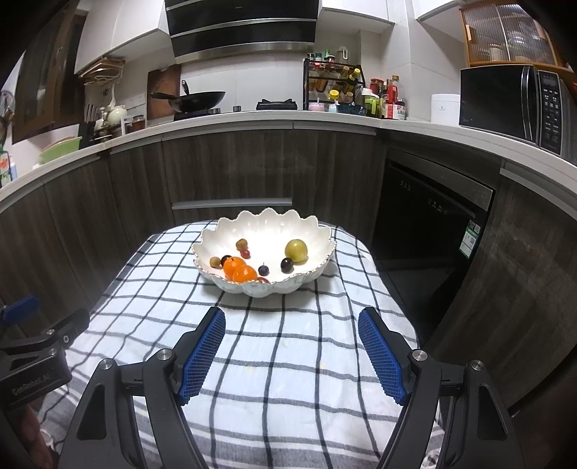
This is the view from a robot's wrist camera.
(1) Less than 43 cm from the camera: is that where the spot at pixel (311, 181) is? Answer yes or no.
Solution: No.
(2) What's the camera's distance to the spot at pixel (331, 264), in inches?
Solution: 18.1 in.
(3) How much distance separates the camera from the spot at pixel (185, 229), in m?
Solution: 0.608 m.
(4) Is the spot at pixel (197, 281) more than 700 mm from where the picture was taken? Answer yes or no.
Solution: No.
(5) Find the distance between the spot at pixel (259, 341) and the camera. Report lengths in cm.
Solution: 30.5 cm.
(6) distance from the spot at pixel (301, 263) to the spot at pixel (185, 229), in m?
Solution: 0.377 m.
